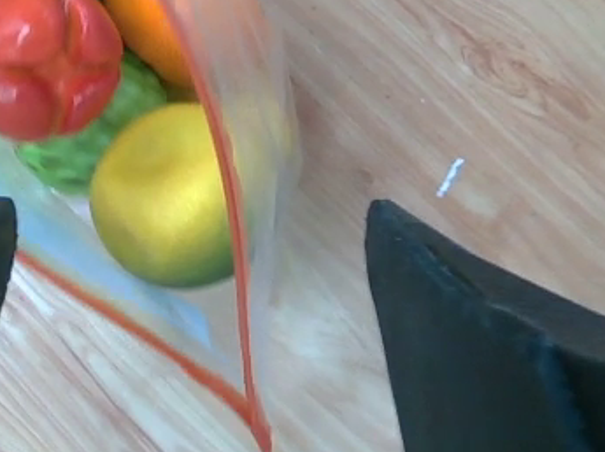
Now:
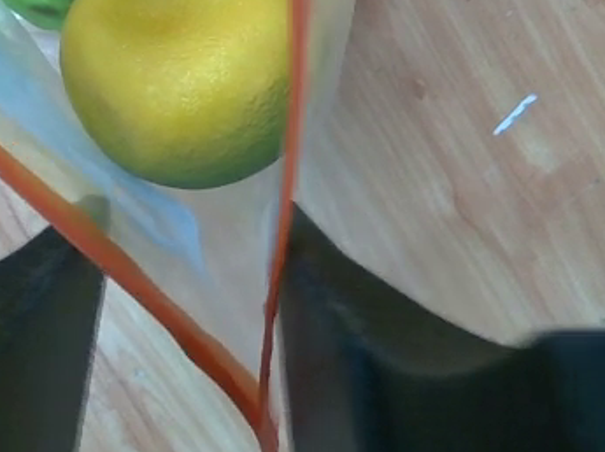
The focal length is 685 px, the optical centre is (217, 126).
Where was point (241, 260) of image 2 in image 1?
[258, 346]
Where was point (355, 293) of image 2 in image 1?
on the gripper
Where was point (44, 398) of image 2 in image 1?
on the gripper
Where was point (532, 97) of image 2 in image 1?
[460, 160]
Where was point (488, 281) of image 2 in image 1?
hidden
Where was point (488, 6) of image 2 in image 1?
[404, 98]
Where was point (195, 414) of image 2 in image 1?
out of view
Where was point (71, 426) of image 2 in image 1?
on the gripper
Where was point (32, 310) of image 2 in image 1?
on the gripper
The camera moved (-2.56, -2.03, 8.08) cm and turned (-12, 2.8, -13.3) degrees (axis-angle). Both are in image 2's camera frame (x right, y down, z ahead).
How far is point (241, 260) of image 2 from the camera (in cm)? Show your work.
In image 1: (258, 346)
Lens distortion: small
With the camera's turn undone = (258, 346) rotated by (12, -2.8, 13.3) degrees = (190, 196)
Shift in y = 196 - 260 = -64 px
Pixels from centre = 196 - 126 = 70 px
Depth = (focal length * move down - pixels from centre * move ahead) / shift = (685 * (-2.03) - 70 * 8.08) / (-64) = (-1390.55 - 565.6) / (-64) = -1956.15 / (-64) = 30.6 cm
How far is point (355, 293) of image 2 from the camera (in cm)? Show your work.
In image 1: it moves with the camera, so can't triangulate
Depth by eye: about 9.3 cm
